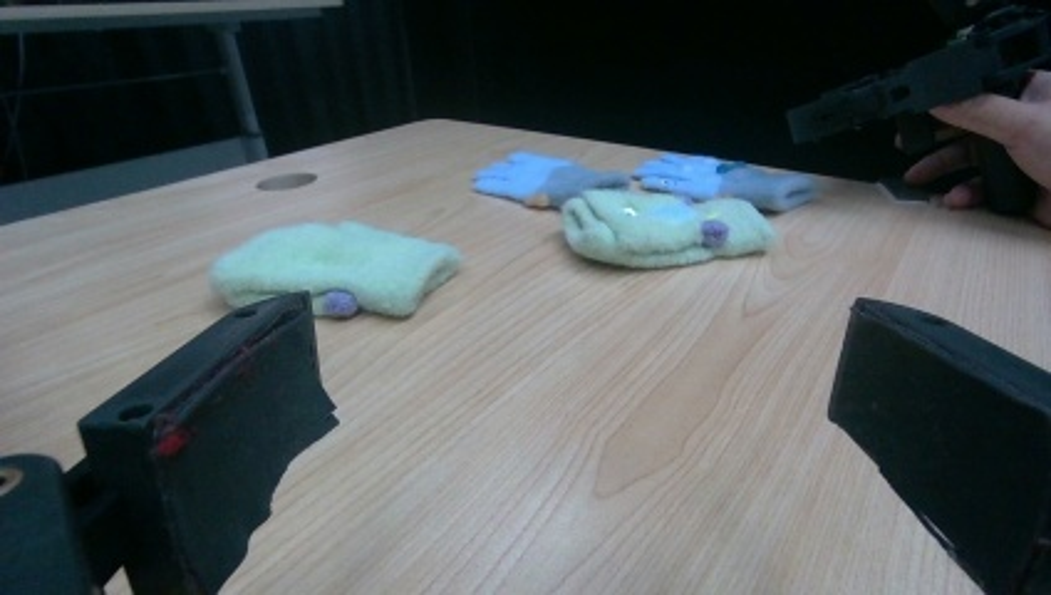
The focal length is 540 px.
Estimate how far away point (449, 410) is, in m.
0.202
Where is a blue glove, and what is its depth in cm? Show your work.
Location: (695, 177)
Opposite edges: (639, 169), (813, 194)
Apparent span = sqrt((813 - 639)^2 + (194 - 169)^2) = 176 px
Actual span ≈ 12.6 cm
Depth = focal length * actual span / apparent span = 540 * 12.6 / 176 = 38.7 cm
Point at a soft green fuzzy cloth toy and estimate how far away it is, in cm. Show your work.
Location: (635, 229)
Opposite edges: (563, 229), (772, 229)
Apparent span = 772 - 563 = 209 px
Actual span ≈ 11.9 cm
Depth = focal length * actual span / apparent span = 540 * 11.9 / 209 = 30.7 cm
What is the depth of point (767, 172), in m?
0.402
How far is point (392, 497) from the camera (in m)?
0.168
